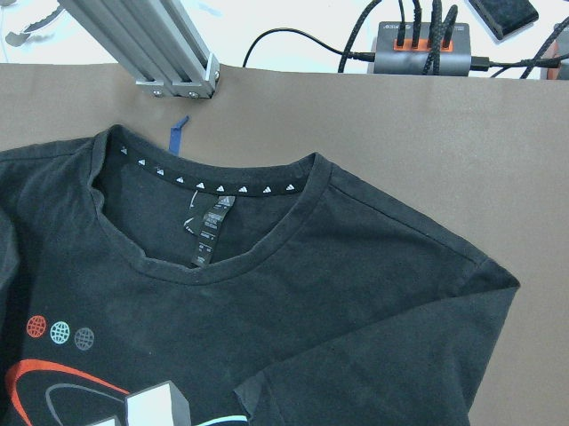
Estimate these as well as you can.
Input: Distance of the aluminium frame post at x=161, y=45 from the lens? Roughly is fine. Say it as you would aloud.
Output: twenty-nine centimetres
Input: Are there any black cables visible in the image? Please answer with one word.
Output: Yes
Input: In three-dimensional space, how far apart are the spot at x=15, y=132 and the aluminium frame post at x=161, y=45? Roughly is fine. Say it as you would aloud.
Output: twenty centimetres
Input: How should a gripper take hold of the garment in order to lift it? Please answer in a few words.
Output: Pinch a fabric edge gently.
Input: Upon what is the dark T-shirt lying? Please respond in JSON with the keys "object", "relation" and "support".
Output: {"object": "dark T-shirt", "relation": "on", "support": "table"}
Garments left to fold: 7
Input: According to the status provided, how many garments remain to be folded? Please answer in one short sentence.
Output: There are 7 garments left to fold.
